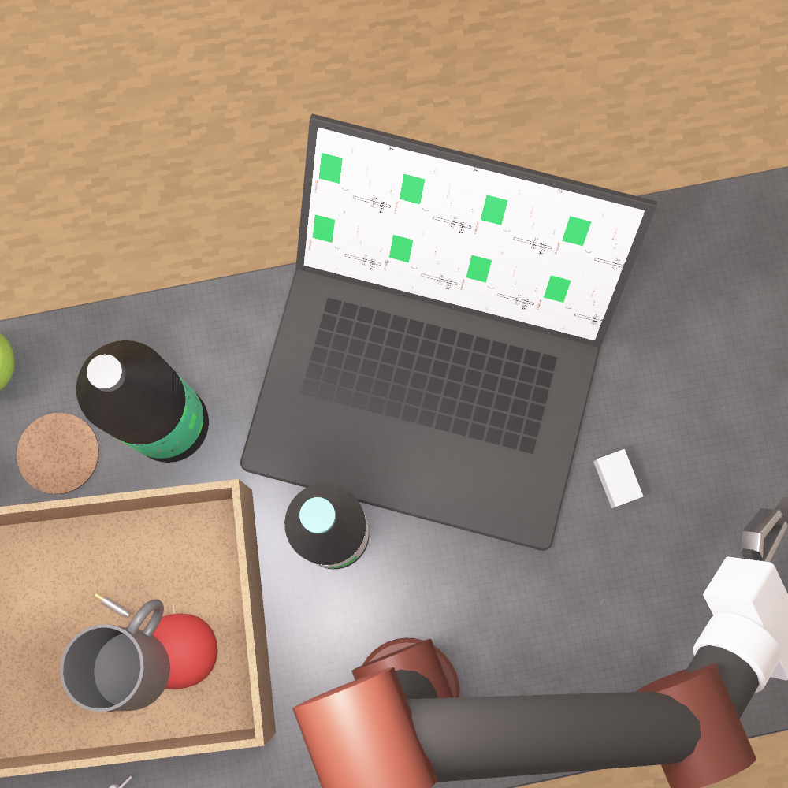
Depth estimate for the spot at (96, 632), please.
1.20 m.
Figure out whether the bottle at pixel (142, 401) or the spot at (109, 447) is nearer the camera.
The bottle at pixel (142, 401).
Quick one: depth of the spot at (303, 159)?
2.38 m.
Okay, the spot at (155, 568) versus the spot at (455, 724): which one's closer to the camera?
The spot at (455, 724).
